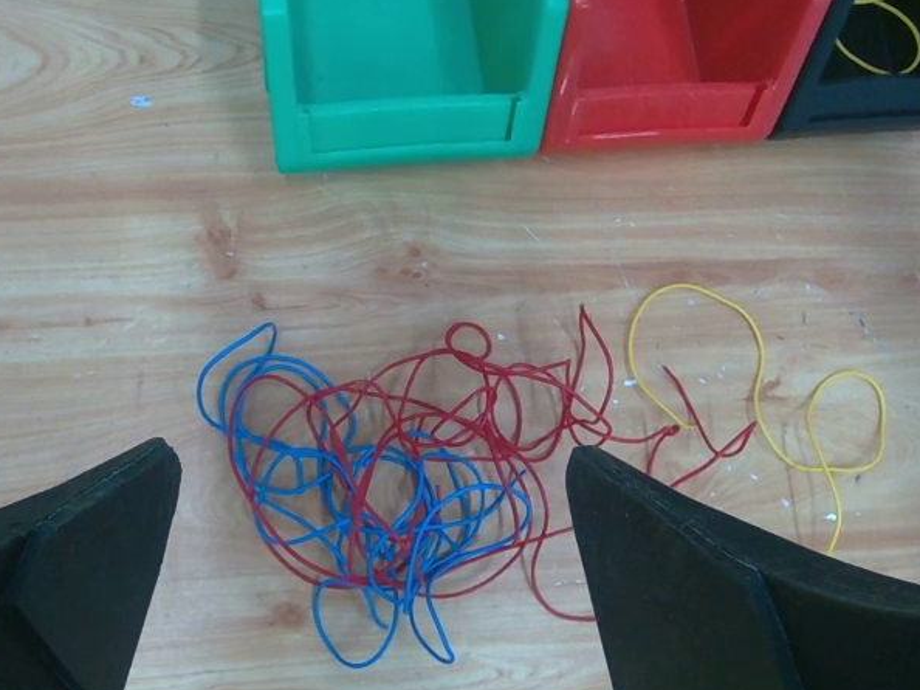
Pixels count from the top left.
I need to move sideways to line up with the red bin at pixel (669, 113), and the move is 13.3 centimeters right.
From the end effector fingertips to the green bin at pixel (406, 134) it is 19.0 centimeters.
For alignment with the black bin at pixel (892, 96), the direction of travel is right.
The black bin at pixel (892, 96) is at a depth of 32.8 centimeters.
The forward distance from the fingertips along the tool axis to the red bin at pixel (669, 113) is 21.1 centimeters.
